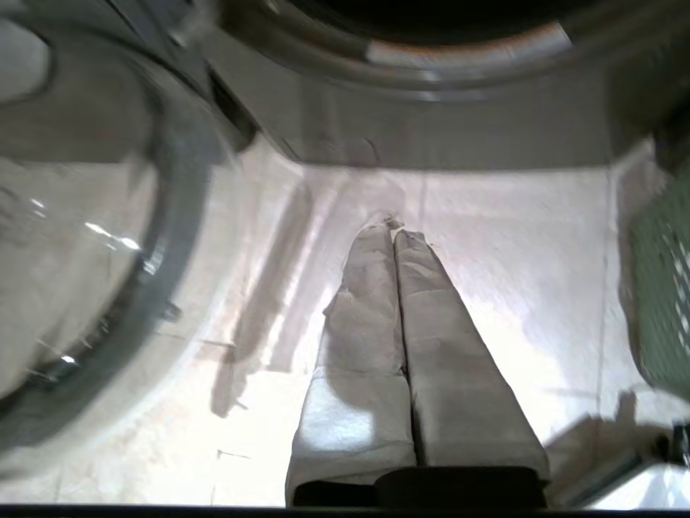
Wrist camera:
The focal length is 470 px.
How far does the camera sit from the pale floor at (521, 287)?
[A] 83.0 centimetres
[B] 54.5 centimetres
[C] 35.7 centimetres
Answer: [A]
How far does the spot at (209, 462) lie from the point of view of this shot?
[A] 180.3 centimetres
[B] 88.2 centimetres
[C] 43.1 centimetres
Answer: [B]
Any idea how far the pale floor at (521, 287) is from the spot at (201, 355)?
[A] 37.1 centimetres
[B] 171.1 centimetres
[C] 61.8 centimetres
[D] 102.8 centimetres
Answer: [C]
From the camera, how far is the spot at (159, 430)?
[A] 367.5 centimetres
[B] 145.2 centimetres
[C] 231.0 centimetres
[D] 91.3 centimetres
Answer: [D]
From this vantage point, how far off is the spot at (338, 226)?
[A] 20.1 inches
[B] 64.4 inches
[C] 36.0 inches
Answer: [C]
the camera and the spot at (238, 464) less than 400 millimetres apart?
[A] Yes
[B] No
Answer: [B]
